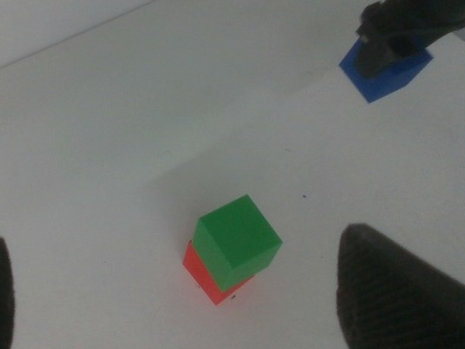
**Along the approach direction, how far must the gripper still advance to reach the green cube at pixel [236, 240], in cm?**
About 26.0 centimetres

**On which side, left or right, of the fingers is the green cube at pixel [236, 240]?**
Right

